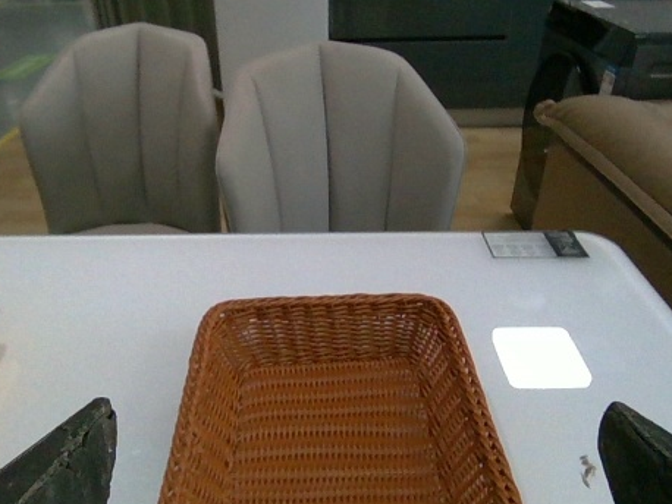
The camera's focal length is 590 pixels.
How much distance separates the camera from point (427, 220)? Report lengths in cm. About 111.8 cm.
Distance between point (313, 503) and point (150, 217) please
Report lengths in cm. About 114.3 cm.
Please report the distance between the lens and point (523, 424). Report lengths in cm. About 53.4 cm.
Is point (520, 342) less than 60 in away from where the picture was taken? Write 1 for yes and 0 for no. 1
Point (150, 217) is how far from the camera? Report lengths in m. About 1.456 m.
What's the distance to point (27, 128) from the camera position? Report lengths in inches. About 49.9 in.
